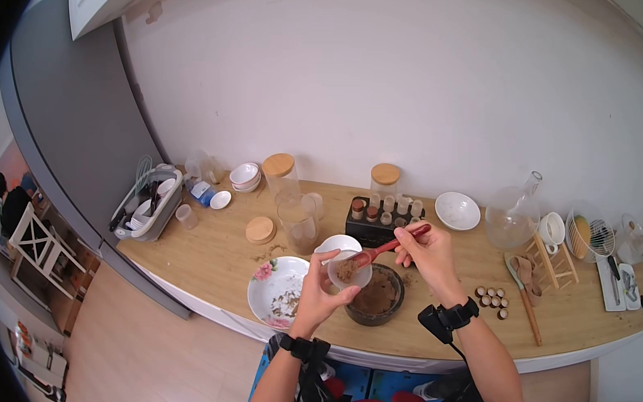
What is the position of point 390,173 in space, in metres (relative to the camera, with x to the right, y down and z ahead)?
(0.200, -0.081, 0.707)

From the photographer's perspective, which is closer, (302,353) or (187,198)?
(302,353)

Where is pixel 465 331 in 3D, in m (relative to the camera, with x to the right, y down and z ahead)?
(0.202, 0.193, 0.282)

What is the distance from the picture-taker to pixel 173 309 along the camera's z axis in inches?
45.52

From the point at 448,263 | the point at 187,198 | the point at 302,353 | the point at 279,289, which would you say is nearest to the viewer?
the point at 448,263

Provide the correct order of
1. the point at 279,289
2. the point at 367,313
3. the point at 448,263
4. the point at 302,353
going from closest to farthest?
the point at 448,263
the point at 302,353
the point at 367,313
the point at 279,289

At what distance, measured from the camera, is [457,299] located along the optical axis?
290 mm

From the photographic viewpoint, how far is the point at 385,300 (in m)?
0.530

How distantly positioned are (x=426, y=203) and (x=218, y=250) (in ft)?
2.197

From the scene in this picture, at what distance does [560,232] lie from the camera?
1.658 feet

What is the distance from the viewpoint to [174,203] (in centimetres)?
85.6

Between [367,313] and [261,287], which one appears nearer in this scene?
[367,313]

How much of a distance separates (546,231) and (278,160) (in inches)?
34.13

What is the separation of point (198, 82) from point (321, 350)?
80.89 inches

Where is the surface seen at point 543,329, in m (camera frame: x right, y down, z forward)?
(0.578, 0.354, 0.401)

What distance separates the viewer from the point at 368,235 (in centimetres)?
67.1

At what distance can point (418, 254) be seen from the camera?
33.2 cm

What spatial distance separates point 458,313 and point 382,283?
28.4 cm

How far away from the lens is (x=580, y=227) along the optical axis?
0.503 metres

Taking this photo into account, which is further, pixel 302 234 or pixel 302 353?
pixel 302 234

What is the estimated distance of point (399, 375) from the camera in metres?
0.869

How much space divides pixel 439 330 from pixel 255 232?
1.936 feet

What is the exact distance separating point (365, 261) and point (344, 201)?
1.445 ft
